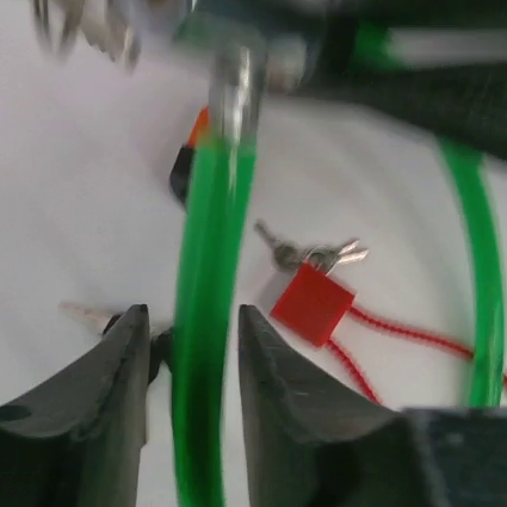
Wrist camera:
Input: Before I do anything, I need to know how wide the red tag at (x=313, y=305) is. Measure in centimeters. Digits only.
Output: 3.0
